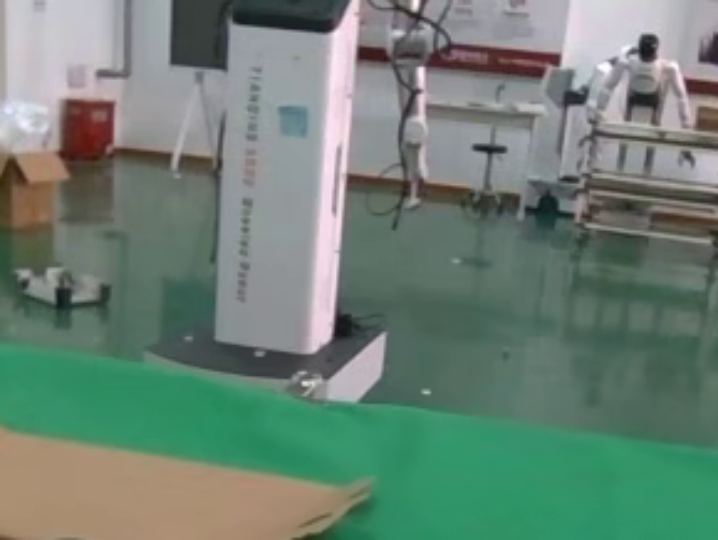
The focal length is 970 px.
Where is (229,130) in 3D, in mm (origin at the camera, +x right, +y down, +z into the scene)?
(-330, -353, 2591)

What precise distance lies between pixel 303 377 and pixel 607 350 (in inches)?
80.05

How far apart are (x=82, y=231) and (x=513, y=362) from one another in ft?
8.855

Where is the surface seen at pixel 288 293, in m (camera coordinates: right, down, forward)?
(-0.184, 0.068, 2.622)

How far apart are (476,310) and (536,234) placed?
207.1cm

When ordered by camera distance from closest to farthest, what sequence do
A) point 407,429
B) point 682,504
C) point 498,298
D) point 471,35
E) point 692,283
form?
point 682,504
point 407,429
point 498,298
point 692,283
point 471,35

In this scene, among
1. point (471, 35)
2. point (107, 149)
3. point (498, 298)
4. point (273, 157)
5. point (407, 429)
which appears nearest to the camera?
point (407, 429)

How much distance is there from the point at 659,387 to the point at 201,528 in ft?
10.850

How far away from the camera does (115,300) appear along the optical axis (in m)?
4.108

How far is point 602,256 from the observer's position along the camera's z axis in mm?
5794

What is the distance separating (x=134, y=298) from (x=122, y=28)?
3886 millimetres

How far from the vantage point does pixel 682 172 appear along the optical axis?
6.269m

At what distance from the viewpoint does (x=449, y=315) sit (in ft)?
14.105

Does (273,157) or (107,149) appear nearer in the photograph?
(273,157)

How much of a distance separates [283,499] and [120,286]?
387.2 cm

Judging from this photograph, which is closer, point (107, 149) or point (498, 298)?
point (498, 298)

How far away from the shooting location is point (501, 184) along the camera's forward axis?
22.566 ft

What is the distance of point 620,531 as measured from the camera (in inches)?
23.50

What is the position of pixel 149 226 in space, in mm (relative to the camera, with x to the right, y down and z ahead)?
(-1169, -230, 5643)

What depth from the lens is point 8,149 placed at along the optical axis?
5477 millimetres

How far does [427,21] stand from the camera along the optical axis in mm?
2737

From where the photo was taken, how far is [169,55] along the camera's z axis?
7336 mm
